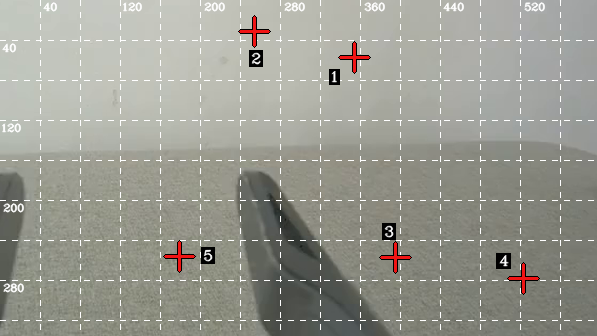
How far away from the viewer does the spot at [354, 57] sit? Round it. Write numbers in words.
sixty-eight centimetres
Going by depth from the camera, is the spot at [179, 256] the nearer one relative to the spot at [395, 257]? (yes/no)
yes
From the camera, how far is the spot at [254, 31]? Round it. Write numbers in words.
sixty centimetres
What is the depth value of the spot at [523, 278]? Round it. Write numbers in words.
thirty-nine centimetres
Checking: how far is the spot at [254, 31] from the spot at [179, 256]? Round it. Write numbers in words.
thirty-six centimetres
